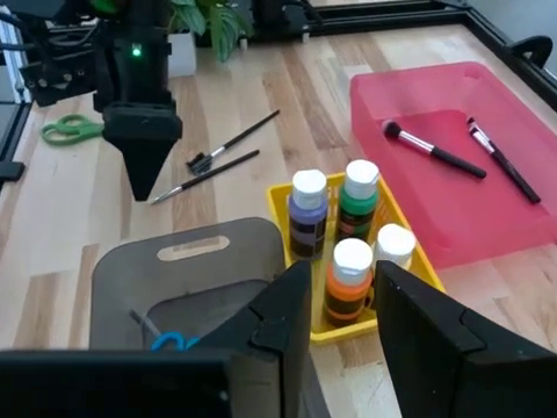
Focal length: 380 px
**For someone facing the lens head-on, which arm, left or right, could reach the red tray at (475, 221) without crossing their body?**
left

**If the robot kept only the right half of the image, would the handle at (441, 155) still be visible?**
yes

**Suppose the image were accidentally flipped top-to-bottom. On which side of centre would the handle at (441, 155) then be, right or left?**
right

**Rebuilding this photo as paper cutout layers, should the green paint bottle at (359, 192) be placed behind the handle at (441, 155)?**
no

